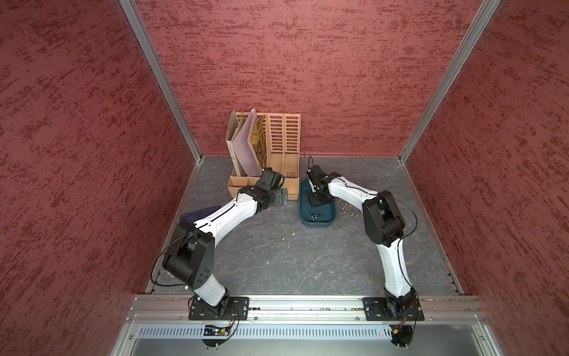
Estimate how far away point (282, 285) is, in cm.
81.1
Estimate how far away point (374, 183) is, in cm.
112.7
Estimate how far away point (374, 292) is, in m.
0.797
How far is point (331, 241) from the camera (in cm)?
92.0
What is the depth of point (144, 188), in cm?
82.1
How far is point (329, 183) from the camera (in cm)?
73.9
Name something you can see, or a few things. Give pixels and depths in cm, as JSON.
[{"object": "pile of silver wing nuts", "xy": [313, 217], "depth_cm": 97.9}, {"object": "aluminium front rail", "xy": [263, 308], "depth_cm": 77.7}, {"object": "patterned gold black booklet", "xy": [259, 138], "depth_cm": 103.3}, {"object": "pink paper folder", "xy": [249, 160], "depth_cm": 102.4}, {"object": "beige plastic file organizer", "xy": [275, 139], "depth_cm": 117.8}, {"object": "brown cardboard folder", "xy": [234, 123], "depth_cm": 98.5}]
